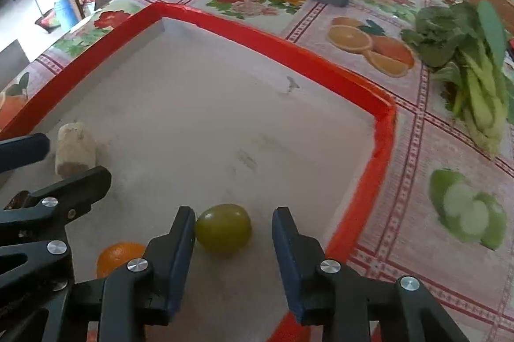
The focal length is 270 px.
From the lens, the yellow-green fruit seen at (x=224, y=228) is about 11.6 cm away.
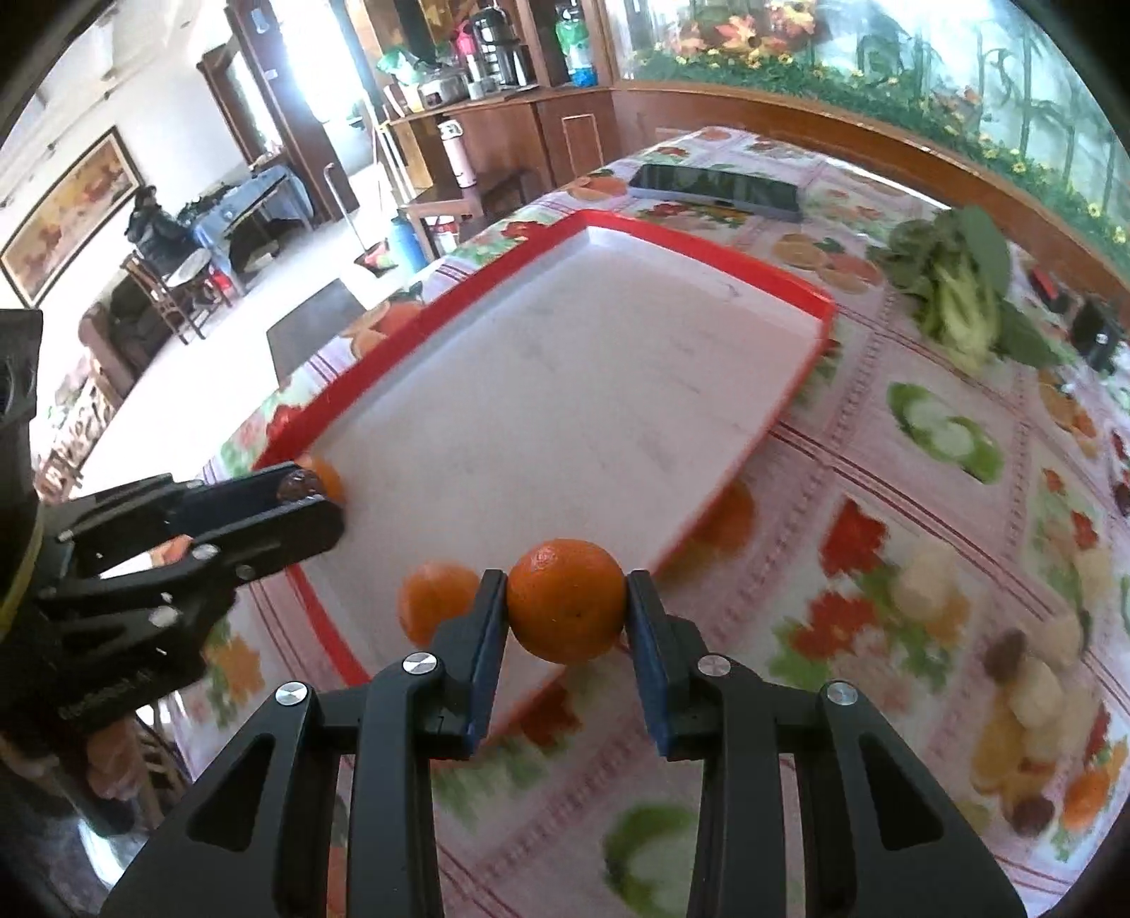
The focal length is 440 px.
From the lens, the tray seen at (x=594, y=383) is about 22.4 cm away.
